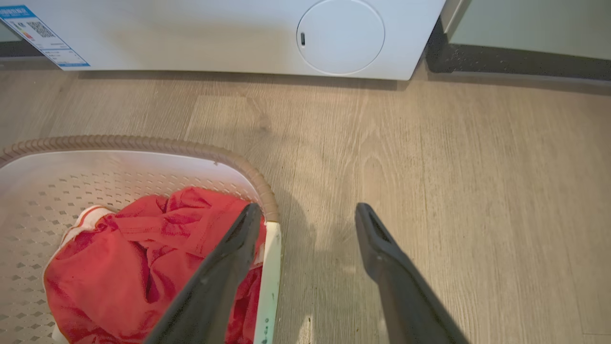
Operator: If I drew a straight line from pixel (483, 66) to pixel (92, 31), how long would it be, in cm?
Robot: Approximately 56.6 cm.
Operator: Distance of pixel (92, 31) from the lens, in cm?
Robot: Approximately 32.1 cm.
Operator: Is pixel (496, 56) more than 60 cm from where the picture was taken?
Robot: No.
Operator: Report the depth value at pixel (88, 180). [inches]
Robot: It's about 9.5 in away.
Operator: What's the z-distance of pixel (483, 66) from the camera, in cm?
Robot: Pixel (483, 66) sits about 33.4 cm away.
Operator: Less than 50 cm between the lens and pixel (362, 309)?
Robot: Yes.
